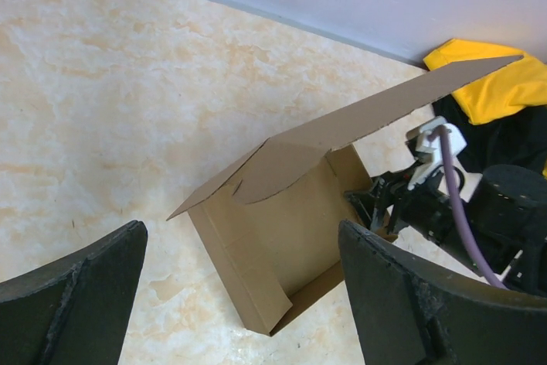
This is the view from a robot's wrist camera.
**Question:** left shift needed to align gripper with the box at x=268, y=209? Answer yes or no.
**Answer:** no

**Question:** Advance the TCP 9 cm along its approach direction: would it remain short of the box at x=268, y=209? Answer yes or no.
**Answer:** yes

